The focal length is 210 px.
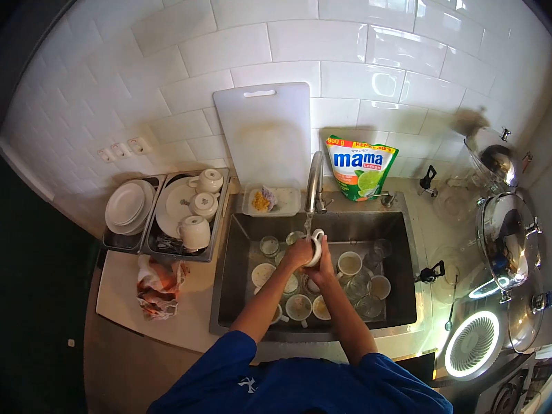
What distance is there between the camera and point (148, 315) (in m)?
0.512

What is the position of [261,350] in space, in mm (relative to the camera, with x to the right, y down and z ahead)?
(-38, 360, 444)

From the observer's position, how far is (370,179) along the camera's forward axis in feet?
1.800

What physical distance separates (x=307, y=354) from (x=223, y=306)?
0.272m

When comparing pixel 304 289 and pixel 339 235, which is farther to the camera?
pixel 339 235

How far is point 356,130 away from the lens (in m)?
0.526

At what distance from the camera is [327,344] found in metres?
0.445

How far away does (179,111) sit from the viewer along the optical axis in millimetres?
494

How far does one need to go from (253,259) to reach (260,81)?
627 mm

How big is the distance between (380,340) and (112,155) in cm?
108.9

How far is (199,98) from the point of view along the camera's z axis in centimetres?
46.4

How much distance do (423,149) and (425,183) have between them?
117mm

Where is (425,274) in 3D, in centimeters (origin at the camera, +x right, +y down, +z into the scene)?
(38.1, 16.9, 42.3)

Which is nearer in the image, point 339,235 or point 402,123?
point 402,123

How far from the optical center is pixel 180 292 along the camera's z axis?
552mm

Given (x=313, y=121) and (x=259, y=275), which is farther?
(x=259, y=275)

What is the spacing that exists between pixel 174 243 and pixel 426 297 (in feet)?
2.571

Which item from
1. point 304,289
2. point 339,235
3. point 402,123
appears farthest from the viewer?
point 339,235

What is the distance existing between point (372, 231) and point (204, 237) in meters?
0.624

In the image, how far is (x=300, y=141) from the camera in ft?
1.809

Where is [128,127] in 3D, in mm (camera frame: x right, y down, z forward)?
(-474, -258, 529)

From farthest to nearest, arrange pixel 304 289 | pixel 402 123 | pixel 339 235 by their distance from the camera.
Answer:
pixel 339 235 → pixel 304 289 → pixel 402 123

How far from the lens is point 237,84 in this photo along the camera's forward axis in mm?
433
